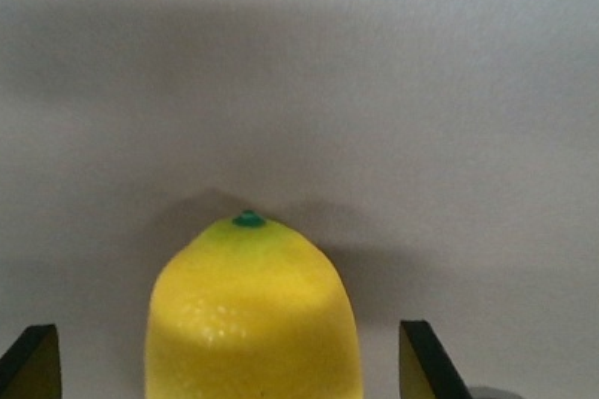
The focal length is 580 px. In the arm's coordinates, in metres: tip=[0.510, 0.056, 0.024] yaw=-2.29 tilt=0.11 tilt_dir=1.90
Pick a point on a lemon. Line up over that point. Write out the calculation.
Lemon: at (252, 350)
Going straight down, the gripper lands at: (229, 332)
Offset right in the picture ≈ 0.009 m
Offset up in the picture ≈ 0.011 m (measured in the arm's xy plane; from this camera angle, the point appears below the landing spot)
Picture right, in the arm's axes = (cos(yaw), sin(yaw)) = (cos(-2.29), sin(-2.29)) = (-0.659, -0.752)
Picture up, in the arm's axes = (-sin(yaw), cos(yaw)) = (0.752, -0.659)
Move = offset right * picture right + offset up * picture up = 0.009 * (-0.659, -0.752) + 0.011 * (0.752, -0.659) = (0.002, -0.014) m
New position = tip + move = (0.510, 0.056) + (0.002, -0.014) = (0.512, 0.042) m
Length of the move = sqrt(0.002^2 + (-0.014)^2) = 0.014 m
Lined up already (within 0.02 m)? 0.014 < 0.02, so yes
